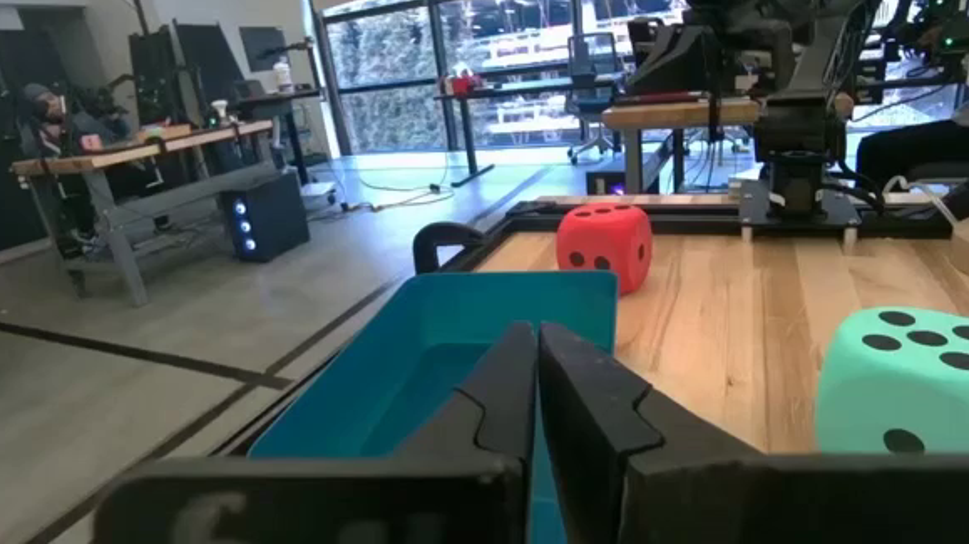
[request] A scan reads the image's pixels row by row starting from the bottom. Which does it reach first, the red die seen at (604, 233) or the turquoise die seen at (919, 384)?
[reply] the turquoise die
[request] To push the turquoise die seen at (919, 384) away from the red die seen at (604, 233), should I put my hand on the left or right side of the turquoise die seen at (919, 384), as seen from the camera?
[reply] left
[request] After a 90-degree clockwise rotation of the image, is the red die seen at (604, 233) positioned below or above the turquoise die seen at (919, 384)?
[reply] above
